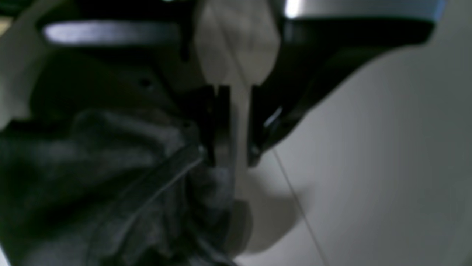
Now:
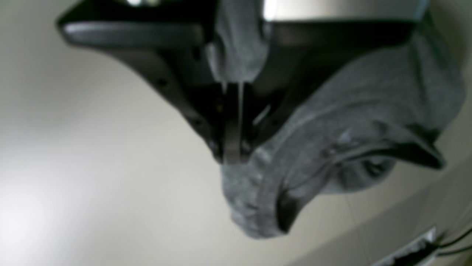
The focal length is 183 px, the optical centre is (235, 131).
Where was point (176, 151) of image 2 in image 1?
out of view
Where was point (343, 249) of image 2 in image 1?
out of view
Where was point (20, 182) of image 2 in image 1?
out of view
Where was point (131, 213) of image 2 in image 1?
out of view
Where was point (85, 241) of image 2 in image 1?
out of view
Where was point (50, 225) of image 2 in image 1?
out of view
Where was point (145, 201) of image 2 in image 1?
out of view
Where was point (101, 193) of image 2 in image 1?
out of view
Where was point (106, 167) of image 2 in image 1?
out of view
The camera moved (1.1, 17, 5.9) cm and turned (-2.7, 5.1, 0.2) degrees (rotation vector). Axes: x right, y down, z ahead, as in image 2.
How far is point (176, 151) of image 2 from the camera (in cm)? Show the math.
Match in image 1: out of view, so can't triangulate
Estimated depth: about 19.0 cm
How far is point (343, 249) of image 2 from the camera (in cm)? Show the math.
Match in image 1: out of view, so can't triangulate
Estimated depth: about 26.9 cm
